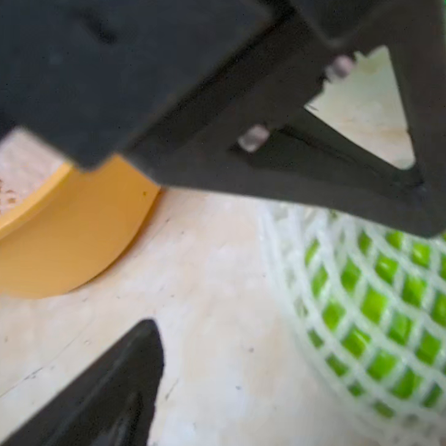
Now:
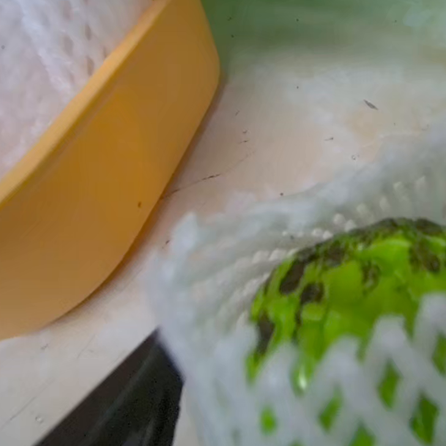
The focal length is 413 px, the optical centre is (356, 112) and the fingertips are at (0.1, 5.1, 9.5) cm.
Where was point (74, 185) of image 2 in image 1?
[98, 177]
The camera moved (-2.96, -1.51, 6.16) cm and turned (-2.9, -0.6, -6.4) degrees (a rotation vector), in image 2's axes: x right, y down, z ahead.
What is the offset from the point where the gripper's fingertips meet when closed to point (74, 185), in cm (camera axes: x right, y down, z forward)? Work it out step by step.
In image 1: (98, 177)
Lens distortion: small
Corrected for the turn = (98, 177) rotated by (2.9, 0.6, 6.4) degrees = (101, 127)
Shift in y = 127 − 185 = -58 px
Pixels from centre = 127 − 112 = 15 px
Depth = (focal length × move down − pixels from centre × move ahead) ÷ shift = (413 × (-1.51) − 15 × 6.16) ÷ (-58) = (-623.63 − 92.4) ÷ (-58) = -716.03 ÷ (-58) = 12.3 cm
Right of the camera = (x − centre x) × depth ÷ focal length = (74 − 356) × 12.3 ÷ 413 = -8.4 cm
Down from the camera = (y − centre y) × depth ÷ focal length = (185 − 112) × 12.3 ÷ 413 = 2.2 cm
From the fingertips = (right, down, depth) − fingertips = (-8.4, 2.2, 12.3) − (0.1, 5.1, 9.5) = (-8.5, -2.9, 2.8) cm
Between the fingers? no
